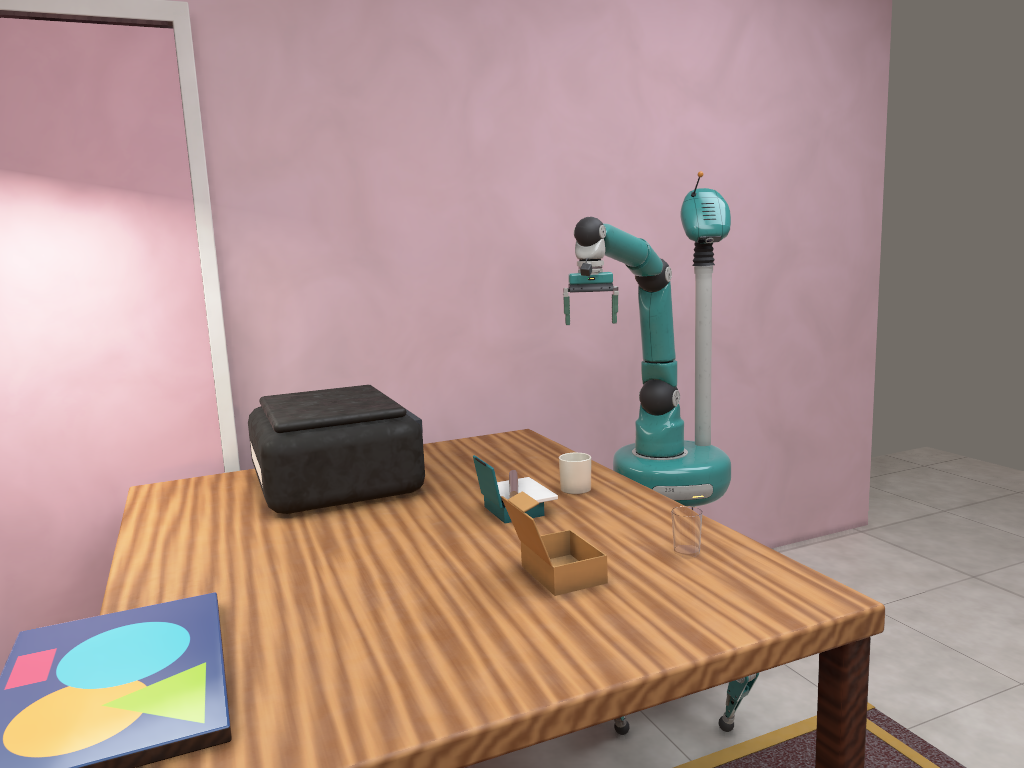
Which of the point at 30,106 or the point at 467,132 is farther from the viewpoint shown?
the point at 467,132

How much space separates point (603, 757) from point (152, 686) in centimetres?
148.2

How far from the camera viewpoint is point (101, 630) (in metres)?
1.371

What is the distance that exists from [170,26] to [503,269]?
4.406 ft

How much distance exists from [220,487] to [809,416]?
8.797 ft

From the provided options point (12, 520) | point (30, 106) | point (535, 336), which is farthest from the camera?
point (535, 336)

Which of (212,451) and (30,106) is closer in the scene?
(30,106)

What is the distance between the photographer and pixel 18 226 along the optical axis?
218.3 cm

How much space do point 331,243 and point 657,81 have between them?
1.470 m

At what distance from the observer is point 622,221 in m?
3.065

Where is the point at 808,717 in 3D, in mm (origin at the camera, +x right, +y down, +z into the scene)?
(934, 1051, 2378)

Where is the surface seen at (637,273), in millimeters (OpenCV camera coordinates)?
(361, -318, 2171)

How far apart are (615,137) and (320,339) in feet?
4.600

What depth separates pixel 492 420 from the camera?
2.971 metres

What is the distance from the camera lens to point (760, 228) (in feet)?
10.973

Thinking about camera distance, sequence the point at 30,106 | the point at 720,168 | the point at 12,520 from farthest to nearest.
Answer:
the point at 720,168, the point at 12,520, the point at 30,106

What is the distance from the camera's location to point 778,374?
3.513m

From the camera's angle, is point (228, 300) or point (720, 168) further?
point (720, 168)

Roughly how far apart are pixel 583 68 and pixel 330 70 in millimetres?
968

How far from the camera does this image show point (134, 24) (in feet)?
7.535

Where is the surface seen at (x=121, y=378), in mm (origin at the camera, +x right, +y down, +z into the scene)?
(-1215, -17, 2348)

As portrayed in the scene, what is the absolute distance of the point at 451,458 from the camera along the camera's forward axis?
97.69 inches

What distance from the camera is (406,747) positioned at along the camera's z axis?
1.056 m
